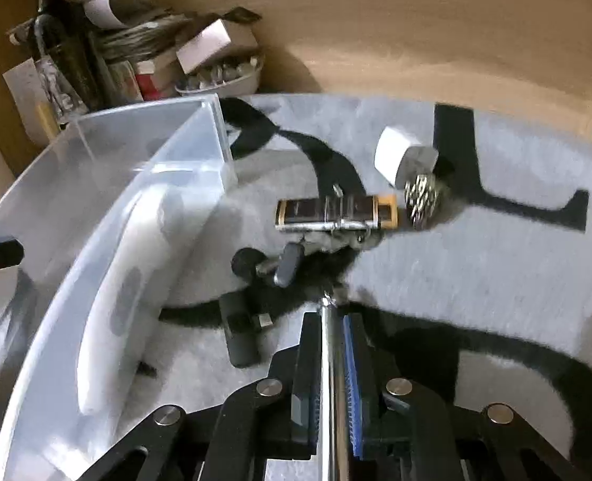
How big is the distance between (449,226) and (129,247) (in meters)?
0.203

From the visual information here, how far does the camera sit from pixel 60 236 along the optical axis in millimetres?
244

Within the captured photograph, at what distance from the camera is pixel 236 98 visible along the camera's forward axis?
33.6 centimetres

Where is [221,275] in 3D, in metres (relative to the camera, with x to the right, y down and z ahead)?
(-0.046, 0.022, 0.200)

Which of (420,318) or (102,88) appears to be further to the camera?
(102,88)

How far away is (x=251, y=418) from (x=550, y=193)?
27.0cm

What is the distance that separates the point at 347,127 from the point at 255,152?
89mm

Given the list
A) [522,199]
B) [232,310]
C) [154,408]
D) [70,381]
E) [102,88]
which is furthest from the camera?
[102,88]

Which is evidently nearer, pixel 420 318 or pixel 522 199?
pixel 420 318

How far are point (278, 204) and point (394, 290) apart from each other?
0.311 feet

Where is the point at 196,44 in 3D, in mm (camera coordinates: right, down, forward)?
(-119, -224, 315)

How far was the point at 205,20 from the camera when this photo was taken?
307 millimetres

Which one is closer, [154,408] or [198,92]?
[154,408]

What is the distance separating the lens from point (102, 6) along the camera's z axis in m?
0.248

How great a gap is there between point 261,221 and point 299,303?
7.2 centimetres

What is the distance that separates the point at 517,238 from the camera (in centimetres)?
18.5

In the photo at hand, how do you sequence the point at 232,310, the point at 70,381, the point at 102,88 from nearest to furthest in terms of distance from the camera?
the point at 70,381 < the point at 232,310 < the point at 102,88

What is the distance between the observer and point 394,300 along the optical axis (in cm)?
17.2

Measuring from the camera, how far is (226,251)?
0.212m

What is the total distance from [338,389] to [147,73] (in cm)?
38.2

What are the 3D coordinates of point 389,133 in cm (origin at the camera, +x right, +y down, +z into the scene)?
(6.6, -7.8, 22.1)

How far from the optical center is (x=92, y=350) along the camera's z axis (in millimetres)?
133

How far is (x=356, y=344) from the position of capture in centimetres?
9.7
